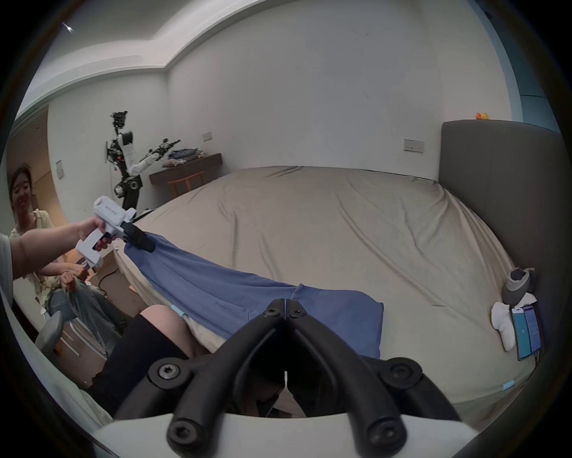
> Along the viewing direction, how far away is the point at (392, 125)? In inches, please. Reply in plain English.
The point at (392, 125) sits 39.1 inches from the camera.
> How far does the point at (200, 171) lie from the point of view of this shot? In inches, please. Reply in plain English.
The range from the camera to the point at (200, 171) is 63.2 inches.
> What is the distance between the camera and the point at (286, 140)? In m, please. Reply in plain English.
The point at (286, 140) has a depth from the camera of 1.433 meters.
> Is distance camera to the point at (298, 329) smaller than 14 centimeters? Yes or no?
Yes.
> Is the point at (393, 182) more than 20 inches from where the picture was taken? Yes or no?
Yes.
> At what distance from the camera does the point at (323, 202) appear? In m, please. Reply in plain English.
The point at (323, 202) lies at roughly 0.749 meters from the camera.
